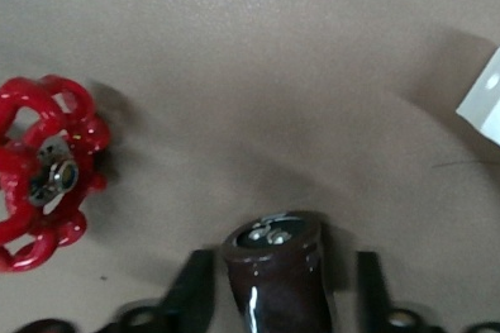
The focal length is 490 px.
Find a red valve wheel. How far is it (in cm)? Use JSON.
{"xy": [25, 174], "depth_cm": 11.4}
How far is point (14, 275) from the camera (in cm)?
16.3
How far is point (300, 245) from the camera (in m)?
0.143
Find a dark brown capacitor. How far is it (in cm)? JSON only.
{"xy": [285, 308], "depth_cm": 14.4}
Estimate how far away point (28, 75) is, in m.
0.152
